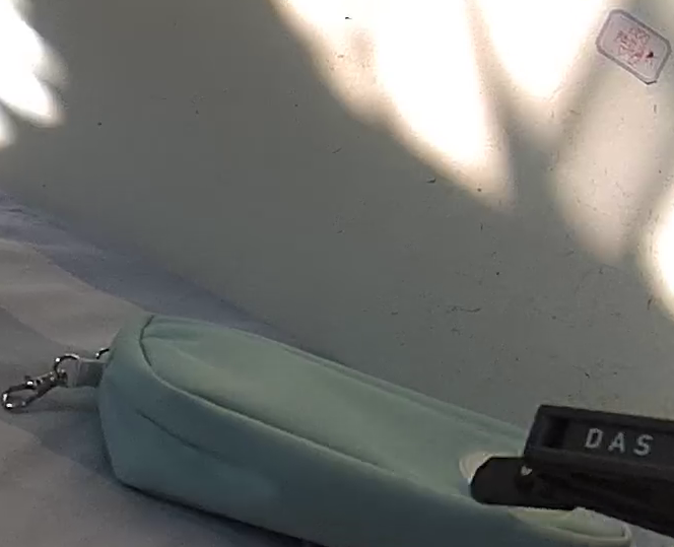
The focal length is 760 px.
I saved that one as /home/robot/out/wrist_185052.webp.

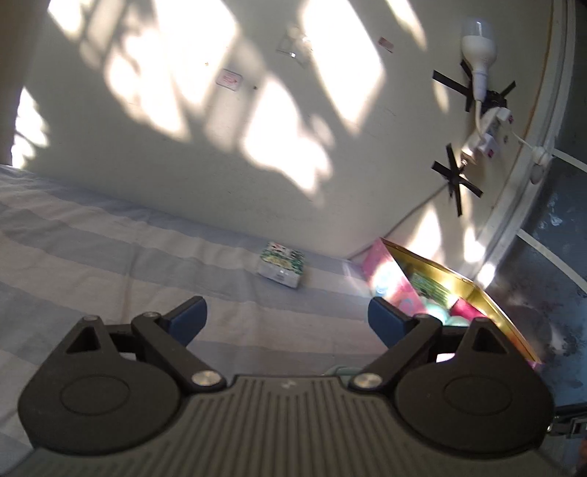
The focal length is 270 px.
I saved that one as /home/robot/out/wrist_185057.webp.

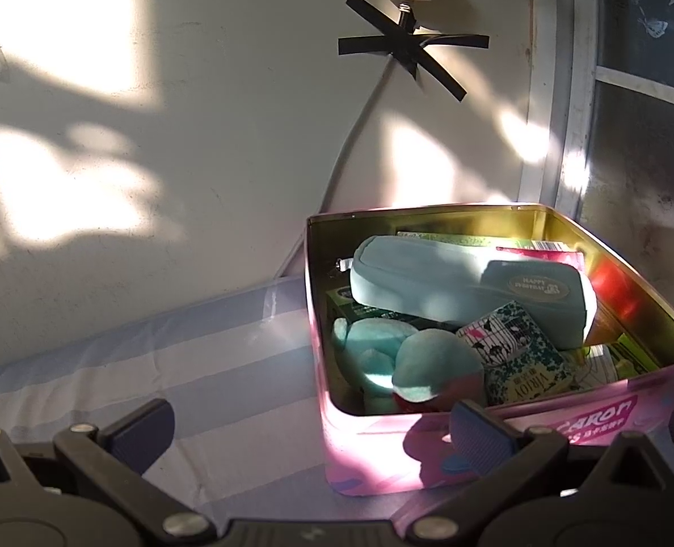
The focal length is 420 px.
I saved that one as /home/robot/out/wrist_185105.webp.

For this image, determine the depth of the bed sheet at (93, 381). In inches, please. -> I'd say 12.6 in.
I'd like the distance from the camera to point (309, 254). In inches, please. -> Its depth is about 14.9 in.
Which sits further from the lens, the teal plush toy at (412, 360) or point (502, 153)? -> My answer is point (502, 153).
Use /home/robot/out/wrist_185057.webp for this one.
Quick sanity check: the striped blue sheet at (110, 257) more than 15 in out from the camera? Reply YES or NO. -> NO
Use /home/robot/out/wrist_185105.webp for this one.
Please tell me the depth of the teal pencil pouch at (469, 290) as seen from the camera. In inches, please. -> The depth is 12.9 in.
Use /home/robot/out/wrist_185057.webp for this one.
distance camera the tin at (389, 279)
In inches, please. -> I'd estimate 15.3 in.
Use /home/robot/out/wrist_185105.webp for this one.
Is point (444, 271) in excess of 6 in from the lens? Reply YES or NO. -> YES
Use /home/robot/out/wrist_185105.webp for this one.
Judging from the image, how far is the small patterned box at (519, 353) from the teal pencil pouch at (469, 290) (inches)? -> Roughly 3.0 in.
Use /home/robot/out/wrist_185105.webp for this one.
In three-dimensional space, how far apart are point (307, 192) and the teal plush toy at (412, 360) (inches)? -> Around 10.8 in.
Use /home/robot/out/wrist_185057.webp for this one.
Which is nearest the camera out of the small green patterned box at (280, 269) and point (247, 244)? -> The closer one is the small green patterned box at (280, 269).
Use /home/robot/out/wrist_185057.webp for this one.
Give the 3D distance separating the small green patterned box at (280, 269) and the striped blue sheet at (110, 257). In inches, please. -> Looks like 7.9 in.
